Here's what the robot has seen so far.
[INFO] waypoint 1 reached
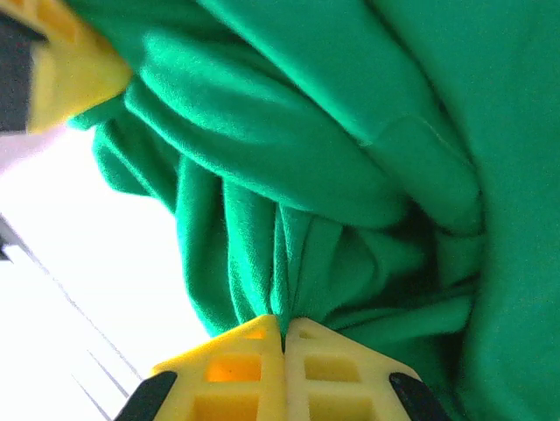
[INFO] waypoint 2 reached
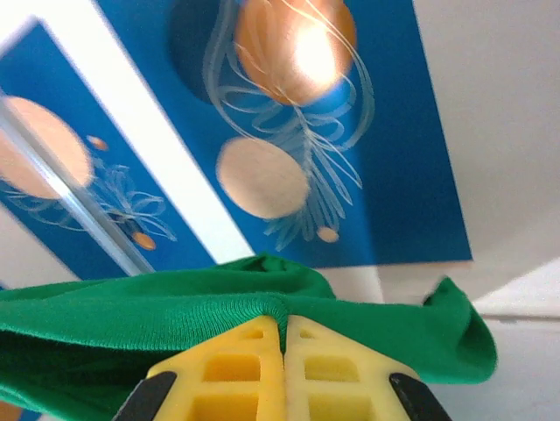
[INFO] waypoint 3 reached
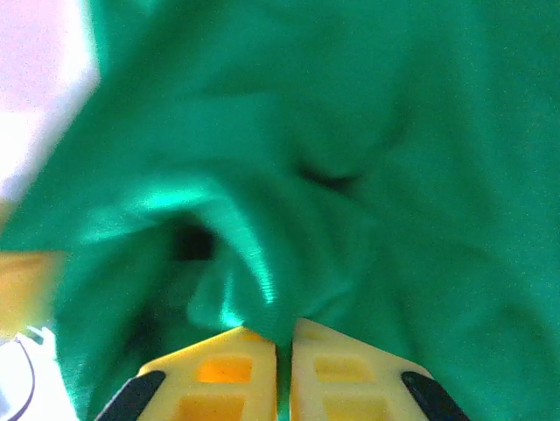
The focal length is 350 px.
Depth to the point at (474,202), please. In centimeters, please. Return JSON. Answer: {"result_cm": 11.4}
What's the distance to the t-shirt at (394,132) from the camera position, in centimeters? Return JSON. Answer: {"result_cm": 11.9}
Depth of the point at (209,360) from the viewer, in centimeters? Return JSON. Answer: {"result_cm": 7.0}
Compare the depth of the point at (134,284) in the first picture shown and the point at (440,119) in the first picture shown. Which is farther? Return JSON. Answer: {"result": "point at (134,284) in the first picture shown"}
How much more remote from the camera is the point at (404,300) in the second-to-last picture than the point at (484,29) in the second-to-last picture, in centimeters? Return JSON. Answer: {"result_cm": 30.5}
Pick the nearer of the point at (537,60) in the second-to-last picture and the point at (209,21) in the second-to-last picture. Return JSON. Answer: {"result": "point at (537,60) in the second-to-last picture"}
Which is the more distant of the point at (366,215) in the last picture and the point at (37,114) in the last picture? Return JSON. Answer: {"result": "point at (37,114) in the last picture"}
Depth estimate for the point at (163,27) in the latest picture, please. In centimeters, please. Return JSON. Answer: {"result_cm": 12.9}
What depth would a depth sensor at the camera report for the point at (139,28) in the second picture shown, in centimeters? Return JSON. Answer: {"result_cm": 50.9}
